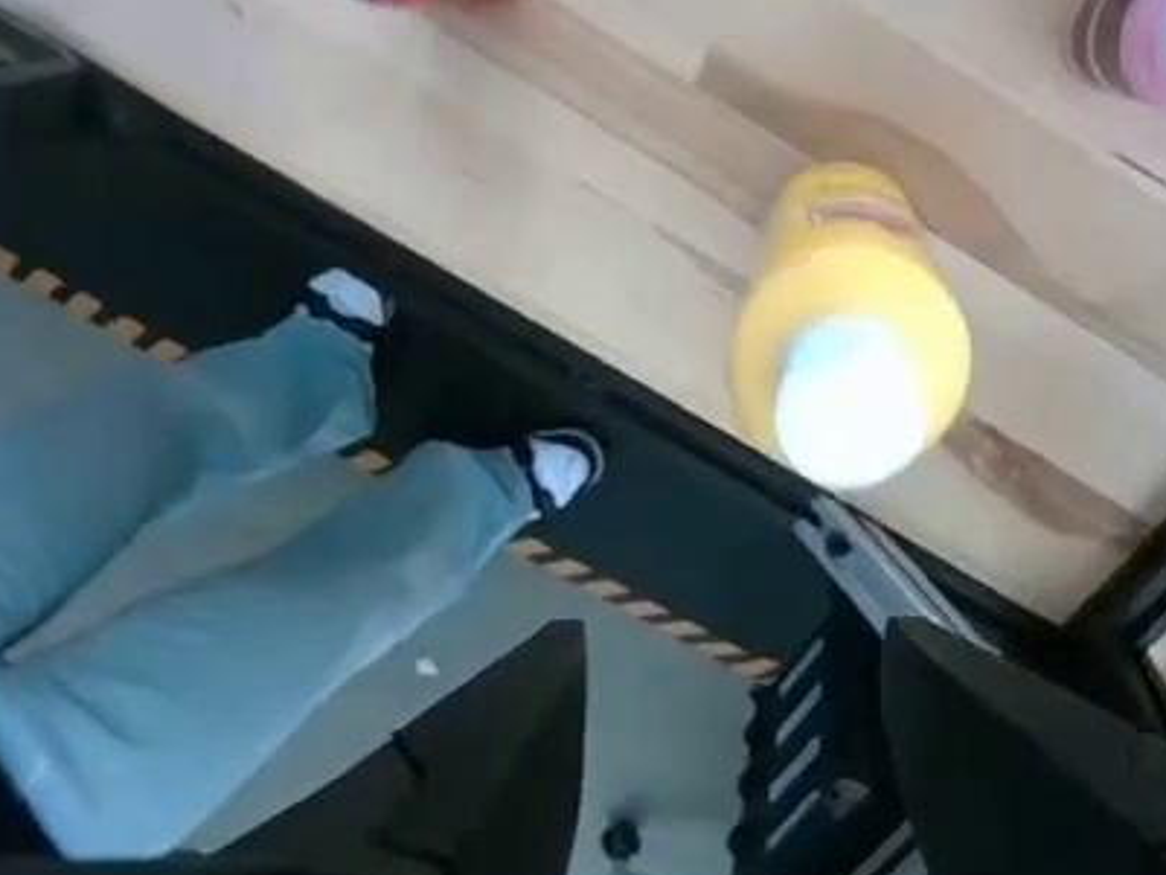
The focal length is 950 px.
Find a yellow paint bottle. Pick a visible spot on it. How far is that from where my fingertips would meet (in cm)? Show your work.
Where the fingertips would meet: at (758, 670), depth ≈ 10.9 cm
Yellow paint bottle: at (847, 335), depth ≈ 17.2 cm
Forward = object depth - fingertip depth = 17.2 - 10.9 = 6.3 cm
Right of the fingertips ≈ 2.2 cm
Down from the fingertips ≈ -5.0 cm
Total distance = sqrt(forward^2 + right^2 + down^2) = sqrt(6.3^2 + 2.2^2 + (-5.0)^2) = 8.3 cm
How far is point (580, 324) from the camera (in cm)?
34.0
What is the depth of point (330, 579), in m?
0.843
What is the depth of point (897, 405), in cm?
17.0
